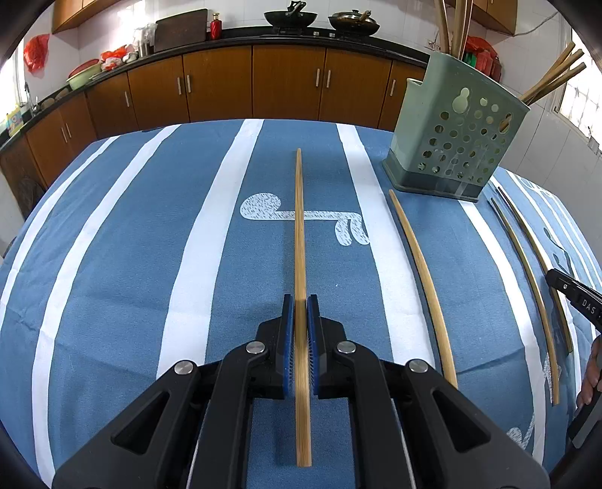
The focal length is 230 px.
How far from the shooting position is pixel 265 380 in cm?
6.2

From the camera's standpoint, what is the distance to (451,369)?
104 millimetres

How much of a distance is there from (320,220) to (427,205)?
0.117 m

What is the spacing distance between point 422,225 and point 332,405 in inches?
6.37

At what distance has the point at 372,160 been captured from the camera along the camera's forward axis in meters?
0.249

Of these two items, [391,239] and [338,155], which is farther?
[338,155]

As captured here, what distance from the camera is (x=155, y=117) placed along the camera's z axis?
1.053 metres

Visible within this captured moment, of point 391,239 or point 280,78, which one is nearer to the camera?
point 391,239

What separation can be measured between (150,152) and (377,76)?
4.247ft

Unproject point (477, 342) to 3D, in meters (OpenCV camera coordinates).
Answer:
(0.125, 0.069, 0.118)

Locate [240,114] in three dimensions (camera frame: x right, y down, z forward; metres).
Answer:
(-0.340, -0.746, 1.154)

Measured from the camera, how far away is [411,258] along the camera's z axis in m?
0.162

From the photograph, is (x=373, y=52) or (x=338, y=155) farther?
(x=373, y=52)

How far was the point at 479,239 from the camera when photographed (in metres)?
0.184

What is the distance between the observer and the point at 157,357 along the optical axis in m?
0.101

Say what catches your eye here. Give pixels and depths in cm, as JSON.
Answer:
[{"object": "striped tablecloth", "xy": [132, 245], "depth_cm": 14.8}, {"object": "green holder", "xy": [455, 132], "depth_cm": 15.9}, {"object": "chopstick", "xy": [300, 233], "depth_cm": 16.4}]

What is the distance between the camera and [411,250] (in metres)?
0.166

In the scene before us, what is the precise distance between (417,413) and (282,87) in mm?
1357
